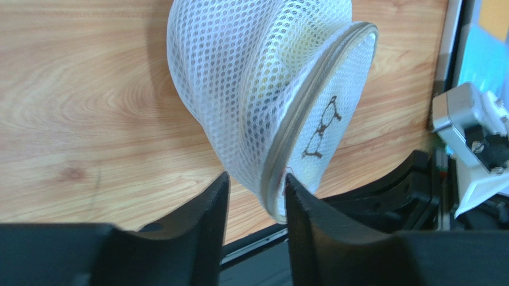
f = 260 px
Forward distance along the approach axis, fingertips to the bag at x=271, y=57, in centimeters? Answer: 3.8
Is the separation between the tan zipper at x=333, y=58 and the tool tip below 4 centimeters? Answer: No
